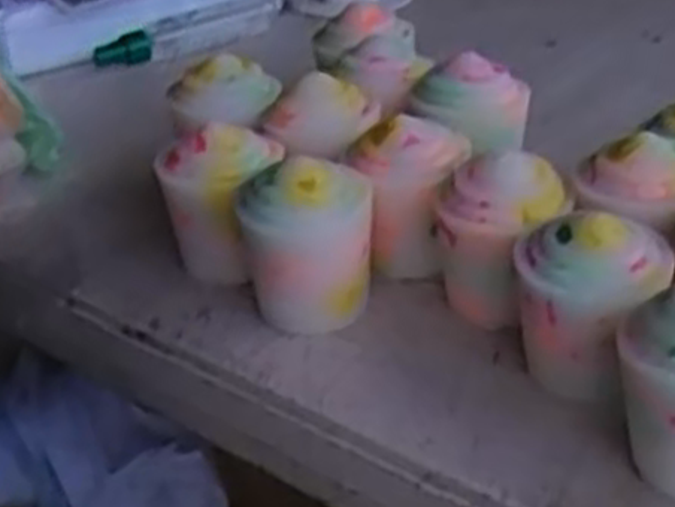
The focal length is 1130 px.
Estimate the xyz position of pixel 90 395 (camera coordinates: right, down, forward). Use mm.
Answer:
(-200, 115, 919)

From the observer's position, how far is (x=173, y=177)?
0.510m

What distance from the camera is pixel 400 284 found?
51.6 cm

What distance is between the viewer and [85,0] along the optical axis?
761mm

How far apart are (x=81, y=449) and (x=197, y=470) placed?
92 millimetres

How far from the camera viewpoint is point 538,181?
464 millimetres

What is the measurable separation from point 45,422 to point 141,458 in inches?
3.48

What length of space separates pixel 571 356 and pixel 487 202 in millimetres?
71

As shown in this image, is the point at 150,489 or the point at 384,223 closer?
the point at 384,223

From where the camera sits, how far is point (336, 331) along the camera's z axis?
0.488 meters

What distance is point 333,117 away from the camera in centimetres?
52.8

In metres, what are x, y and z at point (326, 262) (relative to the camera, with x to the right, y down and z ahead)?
(-0.005, 0.004, 0.459)

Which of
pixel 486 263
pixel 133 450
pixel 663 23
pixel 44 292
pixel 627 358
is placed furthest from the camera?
pixel 133 450

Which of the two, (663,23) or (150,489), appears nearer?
(663,23)

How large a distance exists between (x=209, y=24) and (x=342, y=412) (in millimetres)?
438

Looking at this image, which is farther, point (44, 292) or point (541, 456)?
point (44, 292)

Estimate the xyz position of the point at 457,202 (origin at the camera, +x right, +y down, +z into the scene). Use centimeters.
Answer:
(4.9, -2.1, 46.0)

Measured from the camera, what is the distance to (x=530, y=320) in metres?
0.427

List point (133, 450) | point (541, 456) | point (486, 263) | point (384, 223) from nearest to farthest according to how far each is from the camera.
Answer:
point (541, 456) → point (486, 263) → point (384, 223) → point (133, 450)

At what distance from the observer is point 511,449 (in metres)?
0.415

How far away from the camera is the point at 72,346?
1.817 feet

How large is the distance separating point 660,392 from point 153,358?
23.2 cm

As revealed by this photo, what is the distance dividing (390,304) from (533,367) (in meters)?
0.089
